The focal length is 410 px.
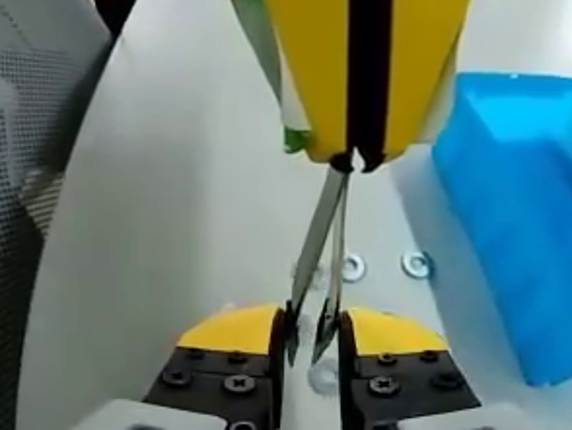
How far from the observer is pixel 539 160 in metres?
0.234

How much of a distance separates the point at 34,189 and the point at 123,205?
76mm

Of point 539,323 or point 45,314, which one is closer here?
point 539,323

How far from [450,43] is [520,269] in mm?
133

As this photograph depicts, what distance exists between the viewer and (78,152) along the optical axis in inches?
8.81

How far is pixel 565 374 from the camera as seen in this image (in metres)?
0.126

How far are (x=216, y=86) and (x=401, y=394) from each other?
0.241 m

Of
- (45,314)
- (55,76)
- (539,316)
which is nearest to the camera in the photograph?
(539,316)

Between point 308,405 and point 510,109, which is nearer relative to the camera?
point 308,405

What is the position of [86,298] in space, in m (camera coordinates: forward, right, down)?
(0.170, -0.090, 0.042)

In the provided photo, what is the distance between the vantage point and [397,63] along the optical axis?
5.6cm

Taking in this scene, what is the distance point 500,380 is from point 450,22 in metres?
0.158

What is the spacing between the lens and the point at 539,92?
0.692 feet

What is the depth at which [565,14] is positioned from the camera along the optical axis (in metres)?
0.421

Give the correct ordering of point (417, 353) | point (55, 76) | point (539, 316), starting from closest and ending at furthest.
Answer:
point (417, 353) < point (539, 316) < point (55, 76)

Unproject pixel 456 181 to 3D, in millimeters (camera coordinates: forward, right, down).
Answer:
(206, 91, -15)

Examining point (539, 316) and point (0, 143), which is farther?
point (0, 143)

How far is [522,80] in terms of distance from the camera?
0.671 ft

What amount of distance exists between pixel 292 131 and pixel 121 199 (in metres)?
0.171

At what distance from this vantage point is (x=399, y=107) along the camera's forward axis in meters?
0.057

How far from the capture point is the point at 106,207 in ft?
0.663

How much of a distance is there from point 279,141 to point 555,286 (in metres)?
0.169

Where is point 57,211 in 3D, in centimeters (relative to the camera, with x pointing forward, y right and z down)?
(19.7, -12.2, 0.4)
